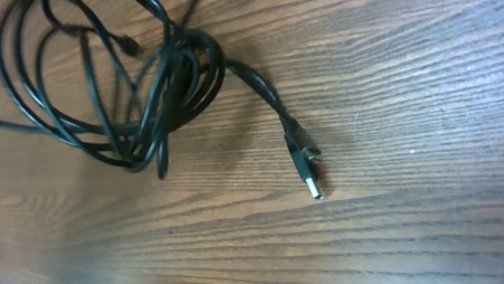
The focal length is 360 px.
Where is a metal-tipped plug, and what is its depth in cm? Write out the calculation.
Location: (304, 152)
Edge pixels: (292, 119), (322, 196)
Span in the image = √((322 - 292)² + (196 - 119)²) = 83 px
Actual span ≈ 5.5 cm
Depth = focal length · actual span / span in the image = 360 · 5.5 / 83 = 23.9 cm
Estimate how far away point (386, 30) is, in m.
0.20
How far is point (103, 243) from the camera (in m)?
0.42
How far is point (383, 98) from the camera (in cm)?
20.7
